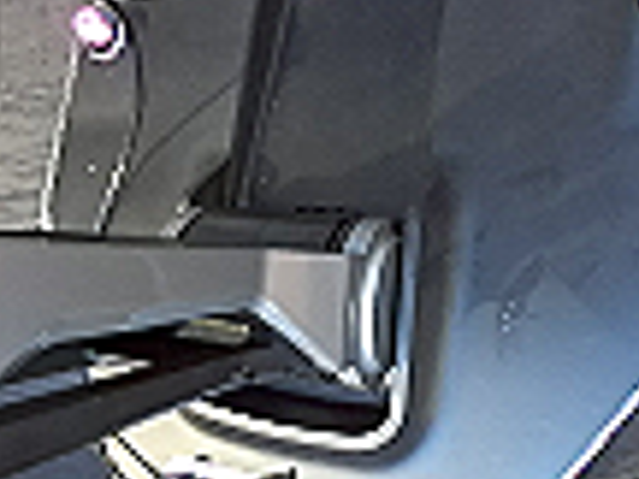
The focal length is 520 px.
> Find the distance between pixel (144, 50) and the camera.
I'd say 562 mm.
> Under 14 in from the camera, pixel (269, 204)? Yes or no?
No
